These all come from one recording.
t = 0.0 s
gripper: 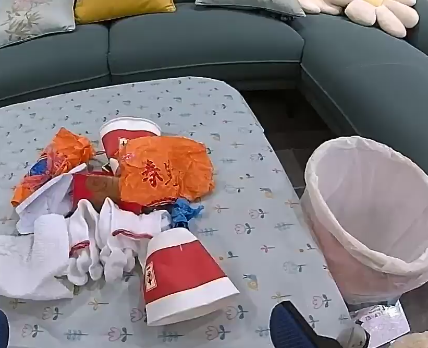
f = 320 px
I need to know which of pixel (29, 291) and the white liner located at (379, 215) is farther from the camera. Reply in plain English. As for pixel (29, 291) and the white liner located at (379, 215), the farther away is the white liner located at (379, 215).
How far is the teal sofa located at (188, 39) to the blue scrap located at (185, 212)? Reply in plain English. The real-world distance between the teal sofa located at (188, 39) and the blue scrap located at (185, 212) is approximately 31.8 in.
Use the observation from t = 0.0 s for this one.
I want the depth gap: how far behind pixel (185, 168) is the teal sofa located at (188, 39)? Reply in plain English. The camera's distance to the teal sofa located at (188, 39) is greater than its distance to pixel (185, 168) by 23.6 in.
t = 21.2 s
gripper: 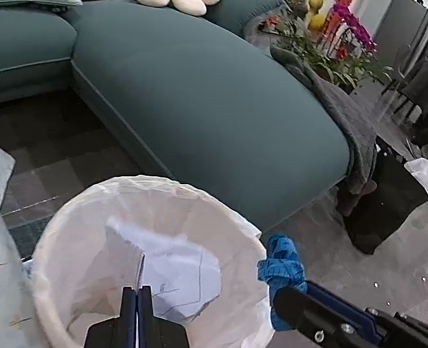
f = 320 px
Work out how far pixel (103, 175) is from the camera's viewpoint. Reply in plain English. The range from the camera to pixel (103, 175) is 38.8 in.
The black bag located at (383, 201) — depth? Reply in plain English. From where the picture was taken, the black bag located at (383, 201) is about 45.9 in away.
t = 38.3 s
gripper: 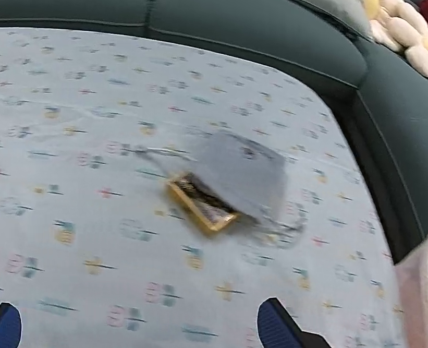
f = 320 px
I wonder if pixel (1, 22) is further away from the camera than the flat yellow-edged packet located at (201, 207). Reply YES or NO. YES
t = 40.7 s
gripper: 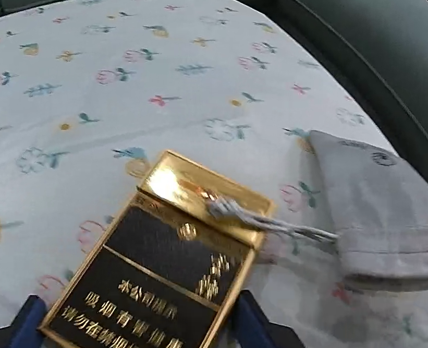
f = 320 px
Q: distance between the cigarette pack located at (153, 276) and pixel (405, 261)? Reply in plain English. In the real scene, the cigarette pack located at (153, 276) and pixel (405, 261) are separated by 4.2 in, point to point.
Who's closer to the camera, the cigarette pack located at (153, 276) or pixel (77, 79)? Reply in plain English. In the depth comparison of the cigarette pack located at (153, 276) and pixel (77, 79), the closer one is the cigarette pack located at (153, 276).
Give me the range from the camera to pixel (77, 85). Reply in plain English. From the look of it, pixel (77, 85) is 7.1 in from the camera.
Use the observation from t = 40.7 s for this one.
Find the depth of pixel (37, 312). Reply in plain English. The camera is separated from pixel (37, 312) by 3.6 in.
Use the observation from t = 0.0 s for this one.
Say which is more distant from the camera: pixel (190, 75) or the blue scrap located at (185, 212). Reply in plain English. Out of pixel (190, 75) and the blue scrap located at (185, 212), the one further from the camera is pixel (190, 75).
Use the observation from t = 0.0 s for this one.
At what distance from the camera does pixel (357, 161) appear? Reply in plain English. Measured from the camera, pixel (357, 161) is 20.3 in away.
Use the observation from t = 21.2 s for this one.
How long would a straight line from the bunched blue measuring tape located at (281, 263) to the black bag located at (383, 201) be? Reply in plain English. The estimated distance from the black bag located at (383, 201) to the bunched blue measuring tape located at (281, 263) is 46.7 in.
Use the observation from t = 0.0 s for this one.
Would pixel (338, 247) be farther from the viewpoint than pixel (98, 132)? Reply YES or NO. NO
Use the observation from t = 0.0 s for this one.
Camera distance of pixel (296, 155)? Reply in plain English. Pixel (296, 155) sits 47.3 in from the camera.
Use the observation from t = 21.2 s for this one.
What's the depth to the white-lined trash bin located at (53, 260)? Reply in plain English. The picture puts the white-lined trash bin located at (53, 260) at a depth of 10.0 in.
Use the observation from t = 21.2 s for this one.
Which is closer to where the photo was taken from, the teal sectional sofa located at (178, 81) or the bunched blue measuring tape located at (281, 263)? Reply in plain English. Comparing the teal sectional sofa located at (178, 81) with the bunched blue measuring tape located at (281, 263), the nearer to the camera is the bunched blue measuring tape.
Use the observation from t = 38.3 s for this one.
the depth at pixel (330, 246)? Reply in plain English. The distance from the camera to pixel (330, 246) is 11.5 in.
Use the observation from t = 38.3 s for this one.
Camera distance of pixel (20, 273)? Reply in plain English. The estimated depth of pixel (20, 273) from the camera is 7.0 in.
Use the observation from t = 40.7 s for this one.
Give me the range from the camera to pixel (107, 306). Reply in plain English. The estimated depth of pixel (107, 306) from the camera is 3.9 in.
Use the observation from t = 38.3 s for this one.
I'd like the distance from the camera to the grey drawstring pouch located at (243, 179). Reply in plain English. The distance from the camera to the grey drawstring pouch located at (243, 179) is 11.0 in.
